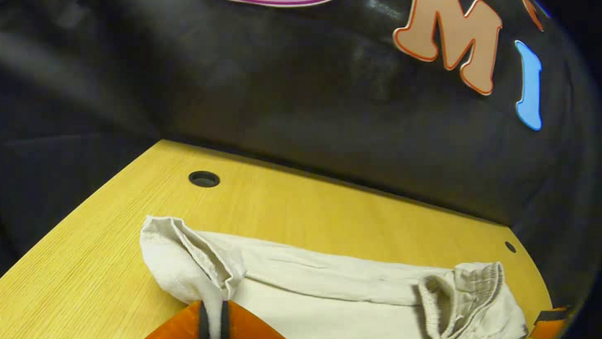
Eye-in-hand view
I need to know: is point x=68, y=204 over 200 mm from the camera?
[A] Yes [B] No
[A] Yes
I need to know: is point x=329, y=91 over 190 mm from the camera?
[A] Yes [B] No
[A] Yes
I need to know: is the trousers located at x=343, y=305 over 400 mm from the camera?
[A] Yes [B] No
[B] No
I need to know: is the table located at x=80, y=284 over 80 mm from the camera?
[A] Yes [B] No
[A] Yes
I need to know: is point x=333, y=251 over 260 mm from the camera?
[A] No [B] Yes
[B] Yes
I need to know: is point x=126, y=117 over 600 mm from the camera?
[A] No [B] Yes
[A] No
